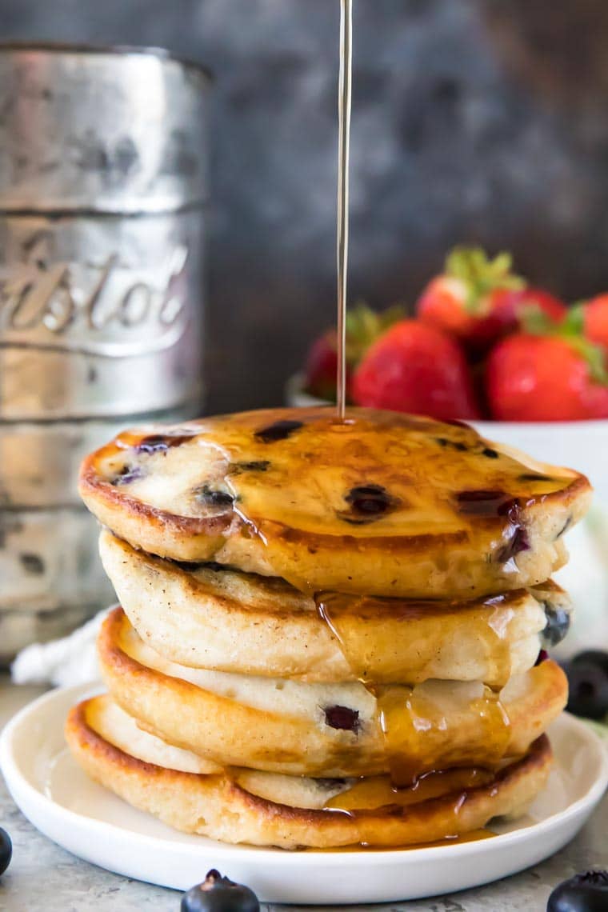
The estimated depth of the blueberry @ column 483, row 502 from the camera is 375 mm.
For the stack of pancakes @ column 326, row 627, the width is 97 mm.
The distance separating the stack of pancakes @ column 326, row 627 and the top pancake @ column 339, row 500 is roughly 27 mm.
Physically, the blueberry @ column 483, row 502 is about 12 mm in length.
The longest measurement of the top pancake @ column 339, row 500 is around 103 mm.
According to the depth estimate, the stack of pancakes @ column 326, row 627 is 365 mm from the camera.
